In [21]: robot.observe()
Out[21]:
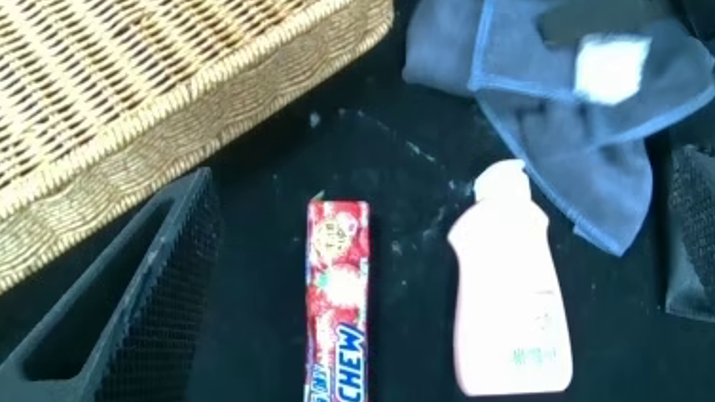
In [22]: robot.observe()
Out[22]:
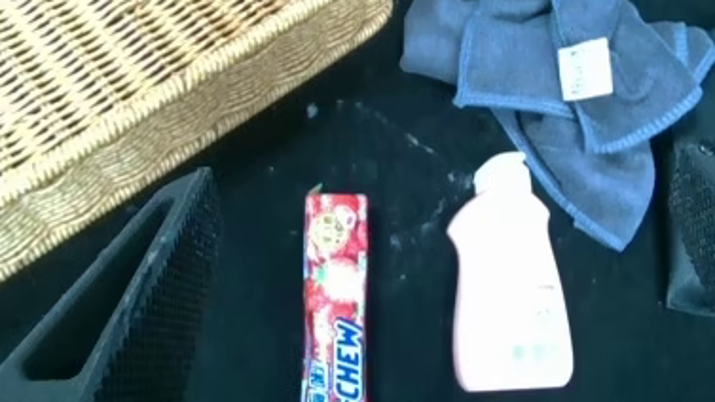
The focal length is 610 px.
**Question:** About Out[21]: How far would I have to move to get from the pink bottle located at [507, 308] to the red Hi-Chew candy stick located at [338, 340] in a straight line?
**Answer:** 7.9cm

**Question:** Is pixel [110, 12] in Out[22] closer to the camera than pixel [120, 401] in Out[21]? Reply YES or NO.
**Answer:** NO

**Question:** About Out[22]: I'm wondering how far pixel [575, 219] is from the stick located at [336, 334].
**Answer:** 14.0cm

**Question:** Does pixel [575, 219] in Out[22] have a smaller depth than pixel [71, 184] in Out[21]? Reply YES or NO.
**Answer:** NO

